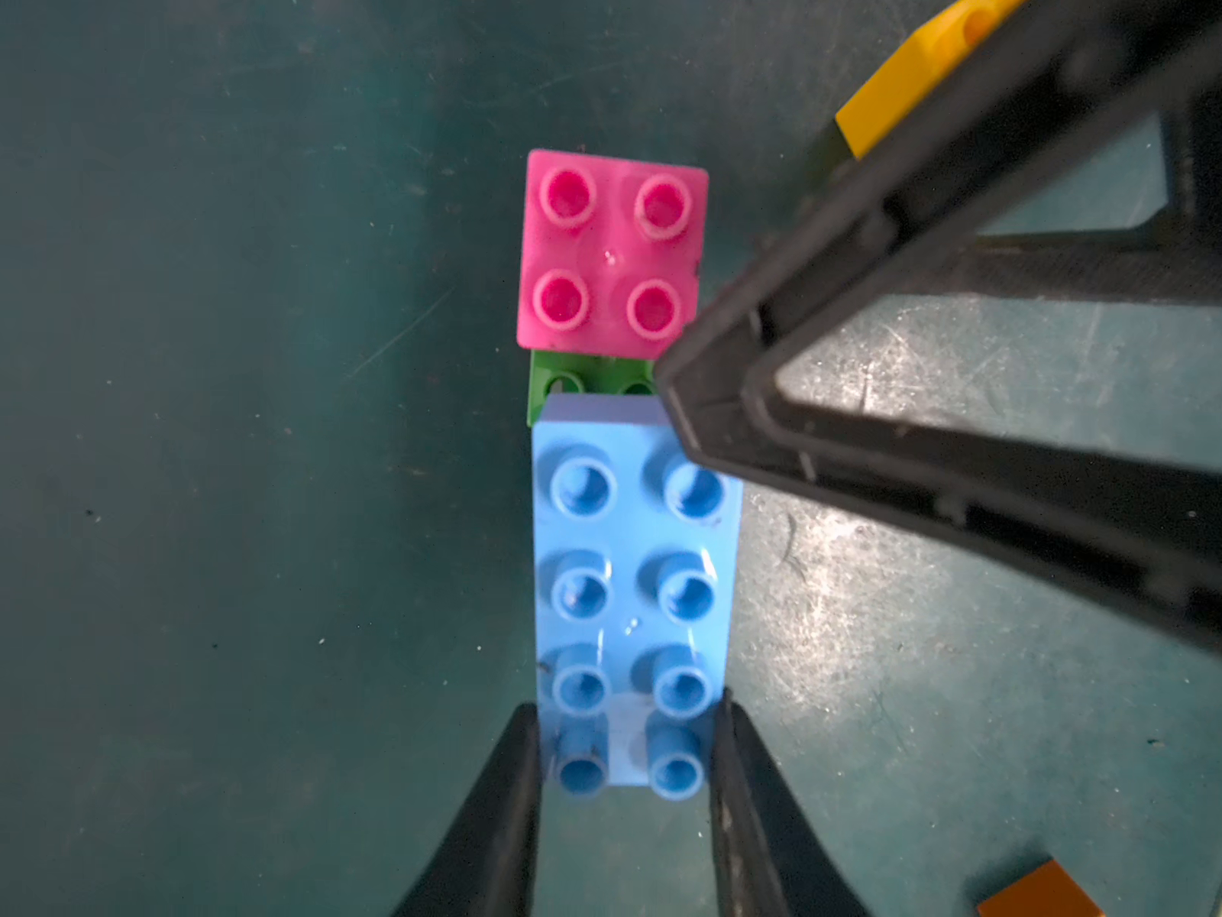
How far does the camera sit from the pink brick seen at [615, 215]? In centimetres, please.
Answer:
The pink brick seen at [615, 215] sits about 8 centimetres away.
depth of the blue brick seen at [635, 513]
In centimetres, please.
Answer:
I'd estimate 8 centimetres.
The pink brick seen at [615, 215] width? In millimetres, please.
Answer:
About 29 millimetres, judging by the image.
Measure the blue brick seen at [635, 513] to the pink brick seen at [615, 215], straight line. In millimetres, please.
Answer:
That's roughly 44 millimetres.
